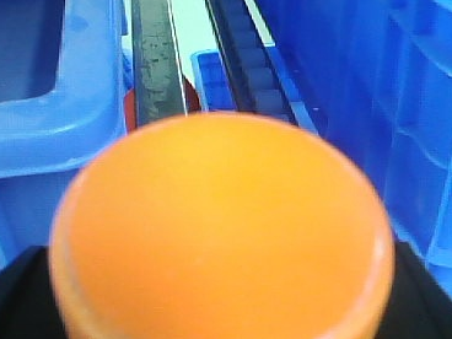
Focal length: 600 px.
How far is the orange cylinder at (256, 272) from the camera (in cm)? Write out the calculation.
Real size ~ 4.5 cm
Edge pixels: (49, 272), (393, 272)
Apparent size = 393 - 49 = 344 px
Depth = focal length * real size / apparent size = 600 * 4.5 / 344 = 7.8 cm
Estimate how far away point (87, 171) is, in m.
0.090
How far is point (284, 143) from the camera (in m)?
0.092
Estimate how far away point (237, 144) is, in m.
0.092
